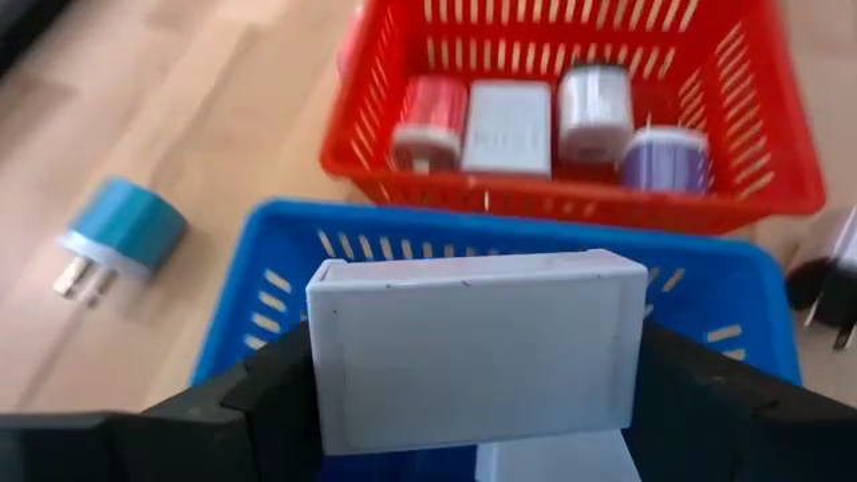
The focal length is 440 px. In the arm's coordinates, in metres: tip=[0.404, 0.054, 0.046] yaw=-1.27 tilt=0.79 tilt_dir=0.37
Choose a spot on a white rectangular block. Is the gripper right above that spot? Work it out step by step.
White rectangular block: pixel (477, 350)
Where the gripper would land: (472, 320)
Gap right in the image ≈ 0.000 m
Gap up in the image ≈ -0.014 m
Image right, in the arm's axes = (cos(yaw), sin(yaw)) = (cos(-1.27), sin(-1.27)) = (0.296, -0.955)
Image up, in the arm's axes = (-sin(yaw), cos(yaw)) = (0.955, 0.296)
Move = gap right × image right + gap up × image up = 0.000 × (0.296, -0.955) + (-0.014) × (0.955, 0.296) = (-0.013, -0.004) m
Target = tip + move = (0.404, 0.054) + (-0.013, -0.004) = (0.391, 0.050) m
Length of the move = √((-0.013)² + (-0.004)²) = 0.014 m
Lined up (within 0.02 m)? 0.014 < 0.02, so yes
